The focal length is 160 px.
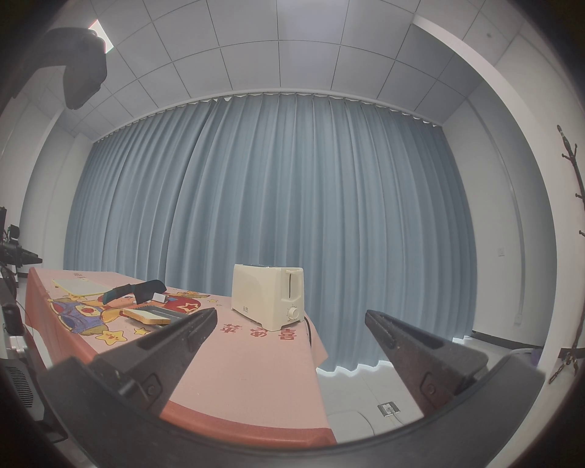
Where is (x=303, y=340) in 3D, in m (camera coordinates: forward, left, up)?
(0.320, -0.025, -0.243)

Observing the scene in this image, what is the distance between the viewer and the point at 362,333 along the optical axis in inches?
42.34

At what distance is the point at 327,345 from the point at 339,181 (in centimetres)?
134.9

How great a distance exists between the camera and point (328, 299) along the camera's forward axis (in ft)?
3.751

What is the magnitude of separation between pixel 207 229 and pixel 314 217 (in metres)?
0.900

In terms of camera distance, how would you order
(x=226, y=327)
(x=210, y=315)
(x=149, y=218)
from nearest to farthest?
1. (x=210, y=315)
2. (x=226, y=327)
3. (x=149, y=218)

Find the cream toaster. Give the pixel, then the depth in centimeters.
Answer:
(268,295), 38.0 centimeters

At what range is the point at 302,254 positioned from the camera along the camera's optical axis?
46.93 inches

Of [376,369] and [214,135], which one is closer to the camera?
[376,369]

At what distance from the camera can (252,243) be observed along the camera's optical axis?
1.195m

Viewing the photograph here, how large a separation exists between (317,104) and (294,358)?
213.5cm

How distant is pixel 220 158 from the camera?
53.20 inches

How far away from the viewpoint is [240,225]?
4.002 feet

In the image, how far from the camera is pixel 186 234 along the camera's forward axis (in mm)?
1227

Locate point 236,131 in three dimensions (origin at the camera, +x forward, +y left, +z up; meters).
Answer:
(1.383, 0.568, 1.038)

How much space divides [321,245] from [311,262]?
6.38 inches

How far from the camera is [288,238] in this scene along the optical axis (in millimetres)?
1203
